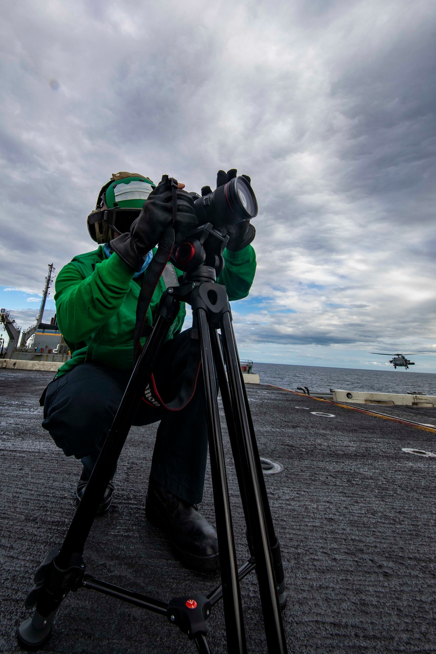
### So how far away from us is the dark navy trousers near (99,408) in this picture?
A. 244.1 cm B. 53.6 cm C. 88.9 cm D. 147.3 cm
C. 88.9 cm

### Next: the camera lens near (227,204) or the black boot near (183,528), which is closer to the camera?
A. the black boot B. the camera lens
B. the camera lens

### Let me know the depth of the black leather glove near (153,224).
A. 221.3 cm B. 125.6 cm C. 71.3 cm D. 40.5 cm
C. 71.3 cm

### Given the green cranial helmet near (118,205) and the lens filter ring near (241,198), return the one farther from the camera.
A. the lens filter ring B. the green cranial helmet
B. the green cranial helmet

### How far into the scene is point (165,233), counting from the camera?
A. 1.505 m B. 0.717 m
B. 0.717 m

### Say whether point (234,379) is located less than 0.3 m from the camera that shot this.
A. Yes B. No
B. No

